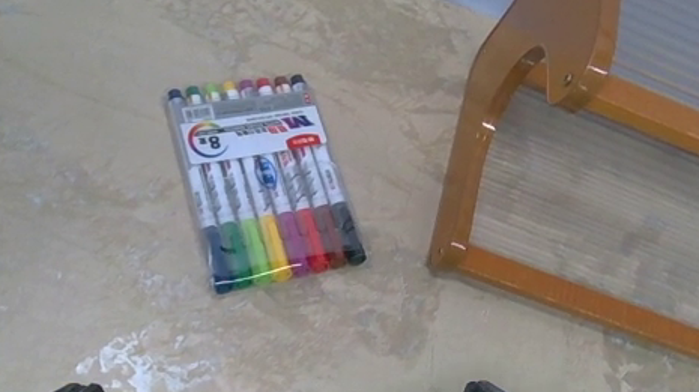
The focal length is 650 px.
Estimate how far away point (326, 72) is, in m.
0.465
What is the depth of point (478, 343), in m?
0.429
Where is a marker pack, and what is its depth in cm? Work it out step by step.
Location: (275, 226)
Edges: (191, 197), (332, 159)
Size in pixels = sqrt((332 - 191)^2 + (197 - 159)^2) = 146 px
Real size ≈ 9.7 cm
Distance = focal length * real size / size in pixels = 650 * 9.7 / 146 = 43.2 cm
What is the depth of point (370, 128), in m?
0.459
